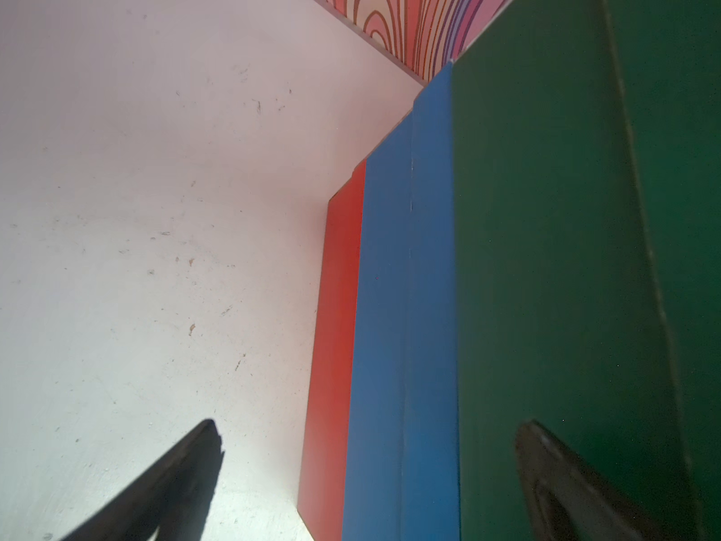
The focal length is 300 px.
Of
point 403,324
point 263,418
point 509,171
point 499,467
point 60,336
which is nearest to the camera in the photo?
point 499,467

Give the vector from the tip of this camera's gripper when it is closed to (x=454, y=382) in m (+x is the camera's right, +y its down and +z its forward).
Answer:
(0.045, 0.002, 0.054)

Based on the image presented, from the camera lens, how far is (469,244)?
0.157 meters

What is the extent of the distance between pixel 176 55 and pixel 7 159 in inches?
7.29

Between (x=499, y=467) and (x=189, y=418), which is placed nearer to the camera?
(x=499, y=467)

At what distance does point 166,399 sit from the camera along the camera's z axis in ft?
0.919

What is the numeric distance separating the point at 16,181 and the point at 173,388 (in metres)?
0.211

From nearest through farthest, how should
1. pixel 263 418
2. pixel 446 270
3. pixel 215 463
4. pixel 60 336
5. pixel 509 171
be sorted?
pixel 215 463 → pixel 509 171 → pixel 446 270 → pixel 60 336 → pixel 263 418

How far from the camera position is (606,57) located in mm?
113

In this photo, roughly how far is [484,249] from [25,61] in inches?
16.59

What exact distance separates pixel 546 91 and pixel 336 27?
44.2 centimetres

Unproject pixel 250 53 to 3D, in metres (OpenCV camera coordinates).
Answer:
(-0.140, -0.259, 0.383)

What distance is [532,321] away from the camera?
0.121 metres

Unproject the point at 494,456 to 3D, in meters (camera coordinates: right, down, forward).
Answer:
(0.055, 0.072, 0.125)

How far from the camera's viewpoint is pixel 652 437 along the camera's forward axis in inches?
3.33

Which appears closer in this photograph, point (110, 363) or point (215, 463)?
point (215, 463)

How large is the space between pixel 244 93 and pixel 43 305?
284 millimetres

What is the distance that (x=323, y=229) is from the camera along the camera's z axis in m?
0.387

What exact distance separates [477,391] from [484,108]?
138 mm

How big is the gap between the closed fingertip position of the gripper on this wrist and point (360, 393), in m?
0.135

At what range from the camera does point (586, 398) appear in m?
0.100

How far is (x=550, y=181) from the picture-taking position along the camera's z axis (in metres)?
0.124

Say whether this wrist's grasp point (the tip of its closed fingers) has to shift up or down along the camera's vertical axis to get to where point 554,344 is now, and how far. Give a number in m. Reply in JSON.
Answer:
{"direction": "up", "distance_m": 0.023}

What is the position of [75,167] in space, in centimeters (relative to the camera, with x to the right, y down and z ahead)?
(-26.1, -8.8, 27.8)

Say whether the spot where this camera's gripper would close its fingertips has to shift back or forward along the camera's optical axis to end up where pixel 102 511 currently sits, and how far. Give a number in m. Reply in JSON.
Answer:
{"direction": "back", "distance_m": 0.033}

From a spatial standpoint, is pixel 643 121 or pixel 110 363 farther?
pixel 110 363

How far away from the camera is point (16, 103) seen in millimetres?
267
